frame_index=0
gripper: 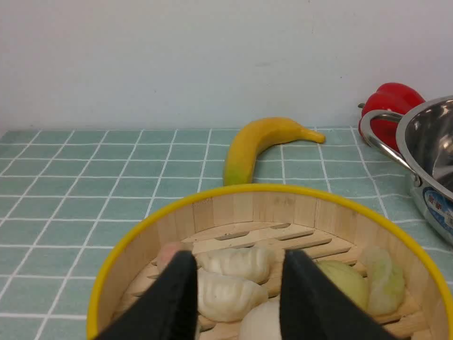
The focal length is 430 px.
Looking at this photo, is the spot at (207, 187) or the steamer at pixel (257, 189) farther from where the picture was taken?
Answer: The spot at (207, 187)
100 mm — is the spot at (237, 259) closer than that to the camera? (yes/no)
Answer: No
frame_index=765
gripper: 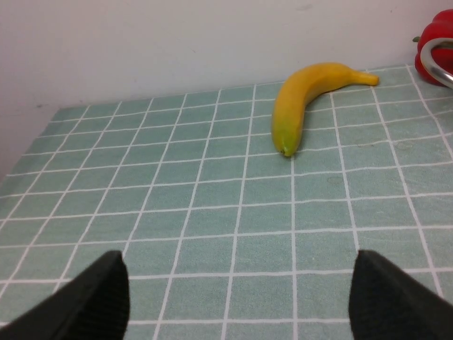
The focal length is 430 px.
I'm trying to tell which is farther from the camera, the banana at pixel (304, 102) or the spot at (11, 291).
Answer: The banana at pixel (304, 102)
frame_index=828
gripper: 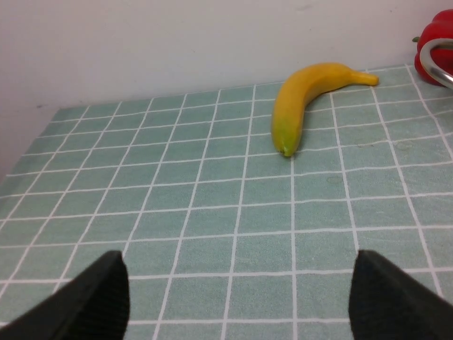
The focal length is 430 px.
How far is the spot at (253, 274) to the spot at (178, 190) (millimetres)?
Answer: Approx. 138 mm
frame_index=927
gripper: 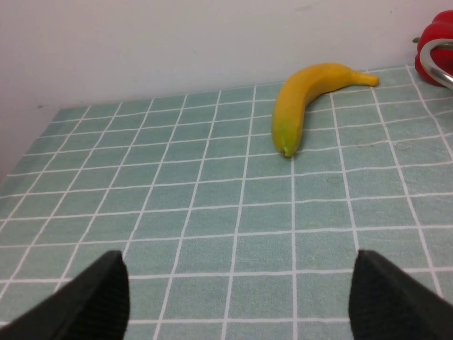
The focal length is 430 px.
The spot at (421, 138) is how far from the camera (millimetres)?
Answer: Approx. 409 mm
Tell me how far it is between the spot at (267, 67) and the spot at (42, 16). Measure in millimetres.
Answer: Approx. 297 mm
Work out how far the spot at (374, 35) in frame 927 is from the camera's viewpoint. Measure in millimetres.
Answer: Approx. 518 mm
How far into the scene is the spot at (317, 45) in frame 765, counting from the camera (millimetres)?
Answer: Approx. 533 mm
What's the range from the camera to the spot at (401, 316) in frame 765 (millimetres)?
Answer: Approx. 88 mm
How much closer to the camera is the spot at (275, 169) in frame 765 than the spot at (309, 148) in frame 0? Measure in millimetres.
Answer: 113 mm
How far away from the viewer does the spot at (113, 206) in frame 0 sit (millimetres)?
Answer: Approx. 452 mm
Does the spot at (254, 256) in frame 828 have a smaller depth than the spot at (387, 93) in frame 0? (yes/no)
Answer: Yes
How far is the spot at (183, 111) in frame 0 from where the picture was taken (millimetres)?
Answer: Approx. 587 mm
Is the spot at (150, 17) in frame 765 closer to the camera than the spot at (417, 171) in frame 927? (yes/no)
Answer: No
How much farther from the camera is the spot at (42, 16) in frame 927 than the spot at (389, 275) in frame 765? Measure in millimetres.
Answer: 456 mm
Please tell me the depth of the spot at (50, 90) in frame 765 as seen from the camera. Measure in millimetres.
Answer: Approx. 624 mm
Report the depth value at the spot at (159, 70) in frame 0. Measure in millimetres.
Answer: Approx. 556 mm
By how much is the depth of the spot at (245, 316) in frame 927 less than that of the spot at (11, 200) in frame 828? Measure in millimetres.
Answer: 175 mm
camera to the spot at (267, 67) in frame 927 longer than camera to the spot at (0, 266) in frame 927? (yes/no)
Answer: Yes
